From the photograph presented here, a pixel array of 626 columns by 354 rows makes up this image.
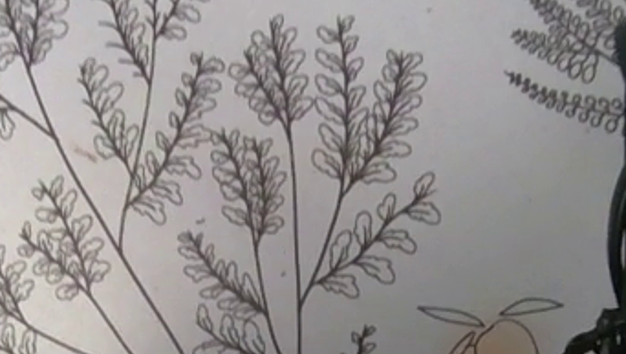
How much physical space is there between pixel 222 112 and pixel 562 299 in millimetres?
57

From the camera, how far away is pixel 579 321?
0.376 feet

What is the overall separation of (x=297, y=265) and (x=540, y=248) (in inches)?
1.38

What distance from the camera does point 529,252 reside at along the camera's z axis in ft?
0.380

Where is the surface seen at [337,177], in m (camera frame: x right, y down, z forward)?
(0.003, 0.000, 0.119)

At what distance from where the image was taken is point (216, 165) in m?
0.121

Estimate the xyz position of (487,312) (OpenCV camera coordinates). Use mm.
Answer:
(25, 20, 116)

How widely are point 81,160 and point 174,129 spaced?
0.016 m

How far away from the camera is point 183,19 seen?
123 mm

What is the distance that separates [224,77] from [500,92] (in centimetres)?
4.0

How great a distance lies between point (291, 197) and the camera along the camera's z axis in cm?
12.0

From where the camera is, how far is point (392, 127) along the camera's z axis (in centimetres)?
11.9

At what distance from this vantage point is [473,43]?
4.66 inches

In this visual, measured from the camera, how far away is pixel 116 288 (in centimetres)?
12.2

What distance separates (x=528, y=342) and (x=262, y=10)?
0.205 ft

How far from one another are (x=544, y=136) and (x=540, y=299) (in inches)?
0.91

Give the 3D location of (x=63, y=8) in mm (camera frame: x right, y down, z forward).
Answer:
(-40, -27, 125)

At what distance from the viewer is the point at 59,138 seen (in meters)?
0.124
